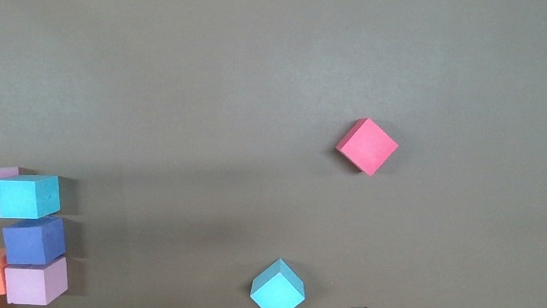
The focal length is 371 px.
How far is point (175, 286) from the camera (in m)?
0.627
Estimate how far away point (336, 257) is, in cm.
60.9
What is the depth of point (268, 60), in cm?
56.7
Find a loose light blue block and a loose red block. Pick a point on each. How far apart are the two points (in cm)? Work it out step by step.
Loose light blue block: at (278, 290), depth ≈ 56.0 cm
Loose red block: at (368, 145), depth ≈ 52.0 cm
Difference across the image ≈ 25.0 cm
Depth difference = 56.0 - 52.0 = 4.0 cm
Distance = √(difference across the image² + depth difference²) = √(25.0² + 4.0²) = 25.3 cm
